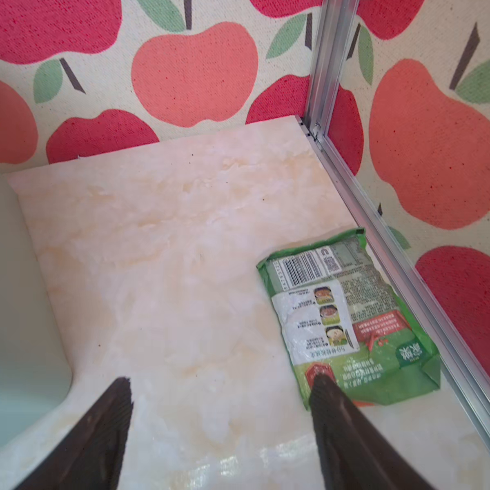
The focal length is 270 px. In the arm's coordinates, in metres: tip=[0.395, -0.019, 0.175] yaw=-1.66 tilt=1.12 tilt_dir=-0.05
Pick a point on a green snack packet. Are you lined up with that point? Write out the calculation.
Green snack packet: pixel (350, 313)
Going straight down, the gripper lands at: (235, 428)
Error right in the image ≈ 0.111 m
Error up in the image ≈ 0.081 m
Image right, in the arm's axes = (cos(yaw), sin(yaw)) = (cos(-1.66), sin(-1.66)) = (-0.089, -0.996)
Image up, in the arm's axes = (-sin(yaw), cos(yaw)) = (0.996, -0.089)
Move = error right × image right + error up × image up = 0.111 × (-0.089, -0.996) + 0.081 × (0.996, -0.089) = (0.071, -0.118) m
New position = tip + move = (0.395, -0.019) + (0.071, -0.118) = (0.466, -0.137) m
Length of the move = √(0.071² + (-0.118)²) = 0.138 m
Lined up (within 0.02 m)? 0.138 ≥ 0.02, so no
